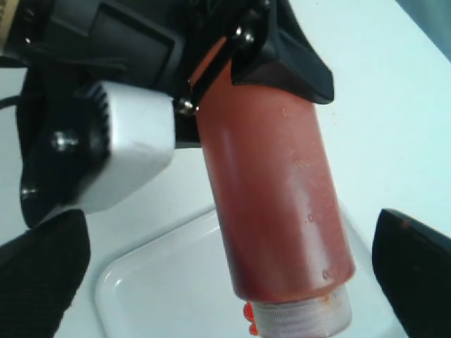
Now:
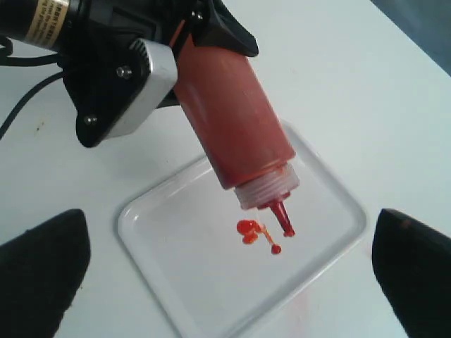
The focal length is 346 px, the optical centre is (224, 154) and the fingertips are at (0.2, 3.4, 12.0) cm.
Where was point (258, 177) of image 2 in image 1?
[291, 303]
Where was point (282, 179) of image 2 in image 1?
[327, 313]
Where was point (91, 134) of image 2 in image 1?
[34, 208]
